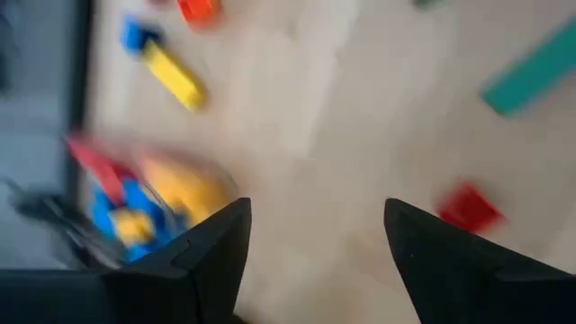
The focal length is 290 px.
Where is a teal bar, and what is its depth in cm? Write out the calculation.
Pixel: (531, 70)
Endpoints: (527, 54), (552, 86)
Size in pixels = sqrt((552 - 527)**2 + (86 - 54)**2) = 41 px
Real size ~ 2.6 cm
Depth = focal length * real size / size in pixels = 290 * 2.6 / 41 = 18.4 cm
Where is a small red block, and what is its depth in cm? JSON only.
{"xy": [468, 207], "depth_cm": 21.9}
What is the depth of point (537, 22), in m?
0.19
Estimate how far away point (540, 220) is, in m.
0.21
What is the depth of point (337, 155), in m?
0.26
